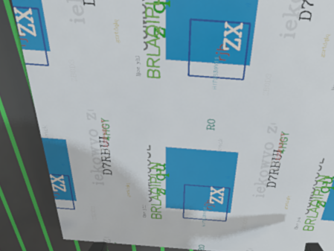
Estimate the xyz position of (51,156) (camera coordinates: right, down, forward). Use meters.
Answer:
(-0.043, 0.011, 0.138)

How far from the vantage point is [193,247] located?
0.503ft

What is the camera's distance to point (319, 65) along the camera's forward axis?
10.5 cm

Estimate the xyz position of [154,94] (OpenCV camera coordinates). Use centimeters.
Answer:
(-0.4, -1.0, 11.8)

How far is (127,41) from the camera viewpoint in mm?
111

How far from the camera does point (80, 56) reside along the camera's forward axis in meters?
0.115

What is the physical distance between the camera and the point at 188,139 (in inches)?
4.94

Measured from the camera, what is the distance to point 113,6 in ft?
0.348

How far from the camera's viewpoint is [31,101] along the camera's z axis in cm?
14.3

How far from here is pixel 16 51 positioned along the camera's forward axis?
13.3 cm

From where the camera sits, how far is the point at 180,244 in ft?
0.504
